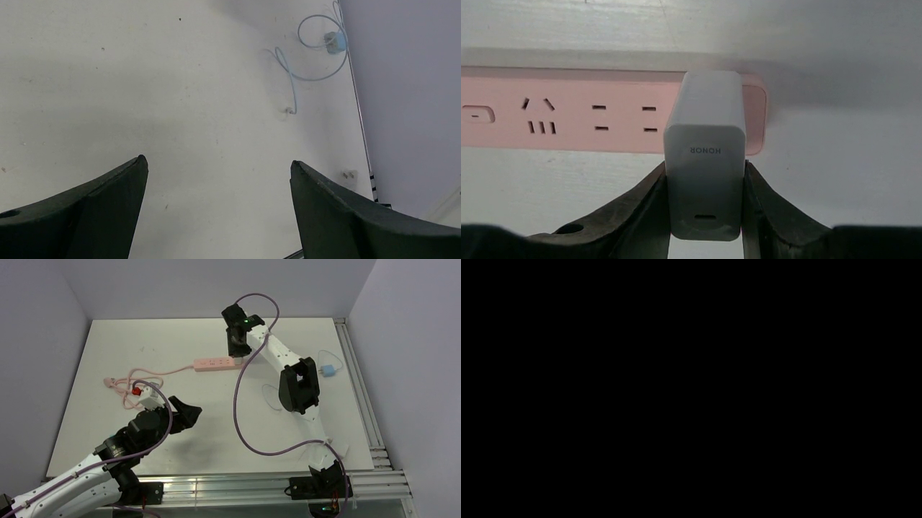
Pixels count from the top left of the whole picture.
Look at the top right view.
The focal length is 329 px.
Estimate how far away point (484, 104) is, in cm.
18.1
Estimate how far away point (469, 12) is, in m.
0.19
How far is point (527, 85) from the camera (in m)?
0.18
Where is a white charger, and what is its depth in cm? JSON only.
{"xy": [704, 137], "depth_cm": 11.6}
